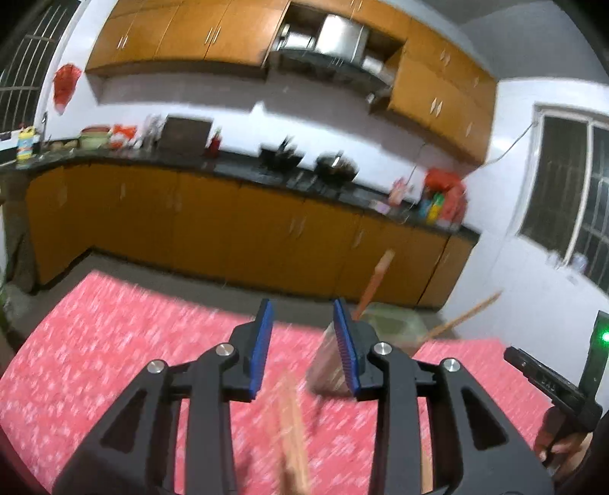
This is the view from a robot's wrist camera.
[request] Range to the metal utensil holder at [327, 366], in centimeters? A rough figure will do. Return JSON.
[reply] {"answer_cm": 28}
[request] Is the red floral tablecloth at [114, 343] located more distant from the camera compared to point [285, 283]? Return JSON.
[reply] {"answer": false}
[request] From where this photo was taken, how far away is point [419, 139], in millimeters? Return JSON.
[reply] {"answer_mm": 1834}
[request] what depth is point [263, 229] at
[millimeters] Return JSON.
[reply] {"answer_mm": 1394}
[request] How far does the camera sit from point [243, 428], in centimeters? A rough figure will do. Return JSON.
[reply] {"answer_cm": 23}
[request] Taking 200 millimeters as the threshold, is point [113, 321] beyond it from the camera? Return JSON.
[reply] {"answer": true}
